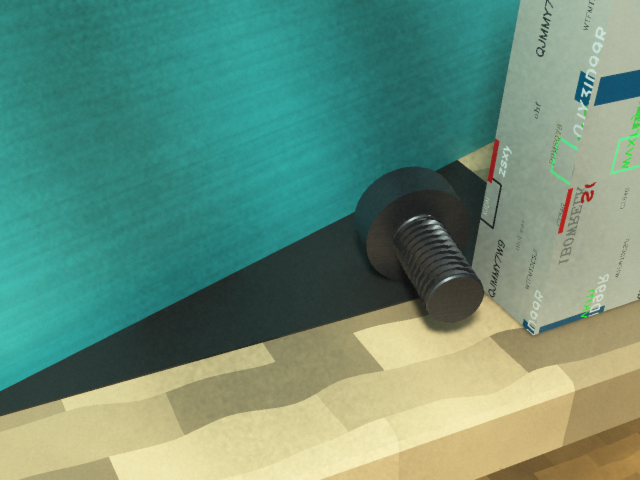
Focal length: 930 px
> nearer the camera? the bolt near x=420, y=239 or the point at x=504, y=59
The bolt near x=420, y=239, by the look of it.
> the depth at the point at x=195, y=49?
Maybe 0.274 m.
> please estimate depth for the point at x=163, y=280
0.307 m or so.
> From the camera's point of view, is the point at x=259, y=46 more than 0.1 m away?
yep
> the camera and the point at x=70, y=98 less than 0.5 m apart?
yep
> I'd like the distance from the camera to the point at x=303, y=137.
Estimated at 0.329 m.
